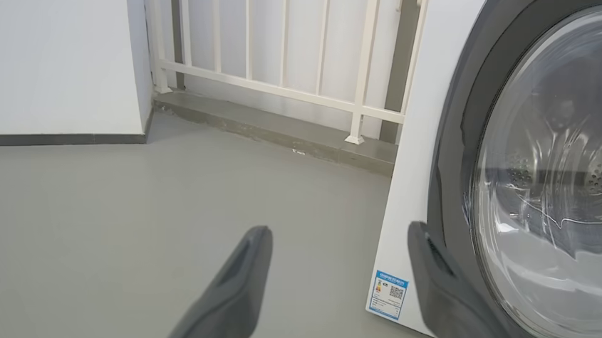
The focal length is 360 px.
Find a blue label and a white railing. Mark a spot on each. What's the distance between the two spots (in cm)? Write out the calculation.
Blue label: at (387, 294), depth ≈ 67.0 cm
White railing: at (321, 30), depth ≈ 132.3 cm
Difference in the image plane ≈ 77.4 cm
Depth difference = 132.3 - 67.0 = 65.3 cm
Distance = sqrt(difference in the image plane^2 + depth difference^2) = sqrt(77.4^2 + 65.3^2) = 101.3 cm
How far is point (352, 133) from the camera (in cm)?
141.7
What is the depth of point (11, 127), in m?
1.143
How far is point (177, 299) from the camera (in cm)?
70.5
